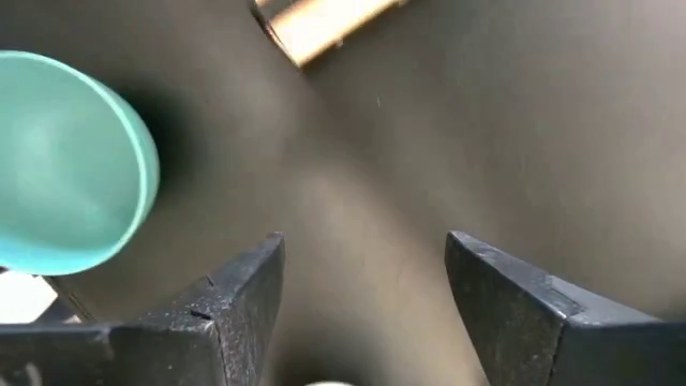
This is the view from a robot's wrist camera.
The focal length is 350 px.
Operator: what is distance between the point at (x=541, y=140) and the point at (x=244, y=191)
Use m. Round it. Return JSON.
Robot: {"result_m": 0.26}
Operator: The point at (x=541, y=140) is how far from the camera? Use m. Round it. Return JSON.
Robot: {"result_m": 0.30}
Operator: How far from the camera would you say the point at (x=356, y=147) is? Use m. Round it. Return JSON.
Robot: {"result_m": 0.30}
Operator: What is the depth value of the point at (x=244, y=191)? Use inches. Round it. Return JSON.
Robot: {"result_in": 12}
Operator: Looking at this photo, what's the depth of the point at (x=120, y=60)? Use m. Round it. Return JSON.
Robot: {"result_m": 0.28}
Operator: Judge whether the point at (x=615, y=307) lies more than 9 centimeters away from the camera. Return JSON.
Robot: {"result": false}
